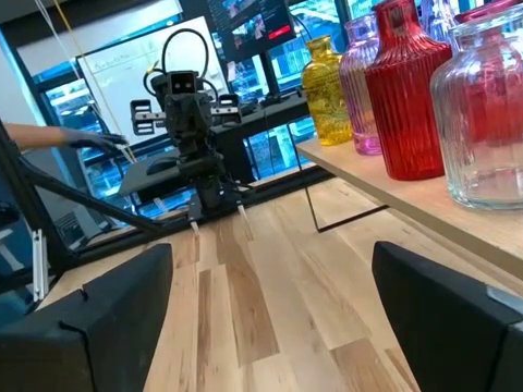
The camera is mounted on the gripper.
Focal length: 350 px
<question>I need the approach-axis distance from the fingertips to the red vase near (412, 54). Use meters. Leave out the unit.</question>
<answer>0.161</answer>
<question>Estimate how far the red vase near (412, 54) sits to the left or right of the gripper tips. Use meters.</question>
<answer>right: 0.105</answer>
<question>In the tool frame, what's the up-or-down component of the offset to the red vase near (412, 54) from the tool axis? Use meters.</question>
<answer>up: 0.062</answer>
